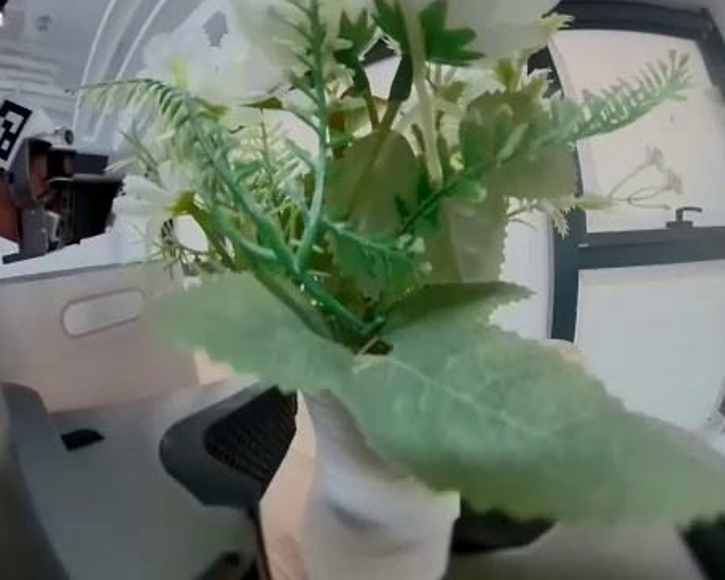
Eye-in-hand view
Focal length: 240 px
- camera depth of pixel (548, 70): 42.5 cm.
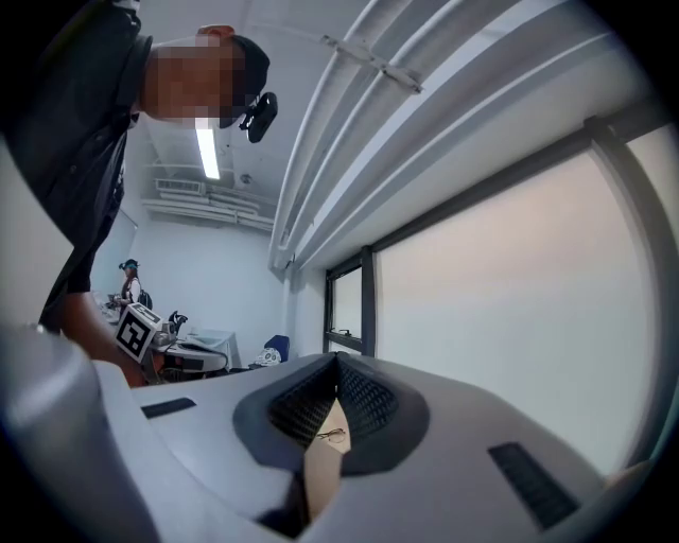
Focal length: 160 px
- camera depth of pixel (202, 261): 219.2 cm.
